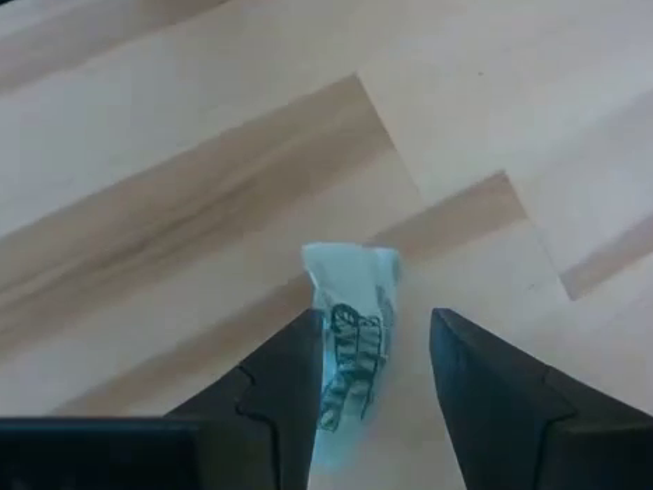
The spot at pixel [360, 240] sits 0.12 m from the camera.
The spot at pixel [624, 317] sits 0.13 m from the camera.
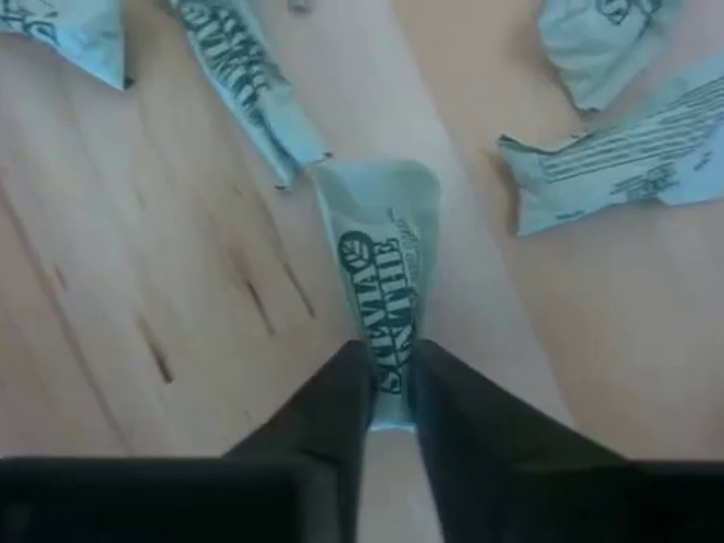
The spot at pixel [18, 245] sits 0.11 m from the camera.
The spot at pixel [189, 401] sits 0.11 m from the camera.
